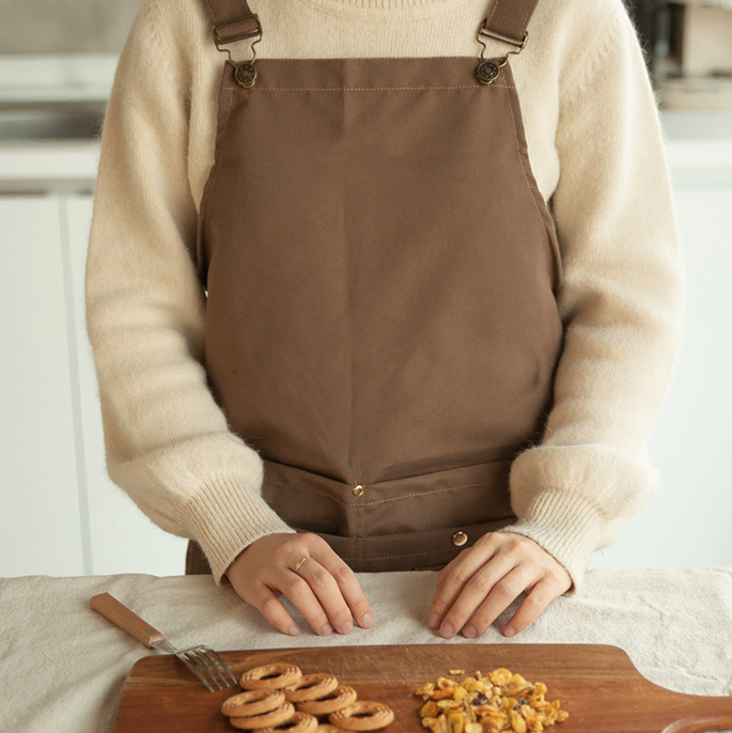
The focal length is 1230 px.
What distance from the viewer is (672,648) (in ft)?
3.00

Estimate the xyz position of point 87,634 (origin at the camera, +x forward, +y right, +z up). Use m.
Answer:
(0.96, -0.22, -0.21)

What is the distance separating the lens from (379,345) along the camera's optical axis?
1.11 metres

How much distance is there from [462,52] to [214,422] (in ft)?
1.32

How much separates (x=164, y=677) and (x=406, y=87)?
0.55 metres

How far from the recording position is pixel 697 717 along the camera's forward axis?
81 cm

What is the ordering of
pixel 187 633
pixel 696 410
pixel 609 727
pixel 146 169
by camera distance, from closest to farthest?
1. pixel 609 727
2. pixel 187 633
3. pixel 146 169
4. pixel 696 410

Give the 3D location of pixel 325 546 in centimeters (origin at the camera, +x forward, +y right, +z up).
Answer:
(102, -3, -15)

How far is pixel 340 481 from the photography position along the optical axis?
3.76ft

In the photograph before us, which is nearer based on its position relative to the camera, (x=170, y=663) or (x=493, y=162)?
(x=170, y=663)

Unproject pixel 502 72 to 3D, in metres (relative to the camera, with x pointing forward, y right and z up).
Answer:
(1.10, 0.12, 0.26)

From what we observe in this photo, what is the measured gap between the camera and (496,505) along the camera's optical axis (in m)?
1.18

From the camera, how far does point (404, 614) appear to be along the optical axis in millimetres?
980

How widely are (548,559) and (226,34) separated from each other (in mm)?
541

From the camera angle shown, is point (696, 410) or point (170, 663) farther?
point (696, 410)

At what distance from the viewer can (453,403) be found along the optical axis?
44.6 inches

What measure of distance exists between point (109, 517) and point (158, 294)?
1.10m

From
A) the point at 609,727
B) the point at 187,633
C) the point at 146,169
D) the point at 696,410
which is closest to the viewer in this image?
the point at 609,727

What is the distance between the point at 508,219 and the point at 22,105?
159 centimetres

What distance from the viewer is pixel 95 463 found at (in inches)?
85.3

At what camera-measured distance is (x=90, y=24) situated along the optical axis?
8.14 ft

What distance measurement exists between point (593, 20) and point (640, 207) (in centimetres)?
18
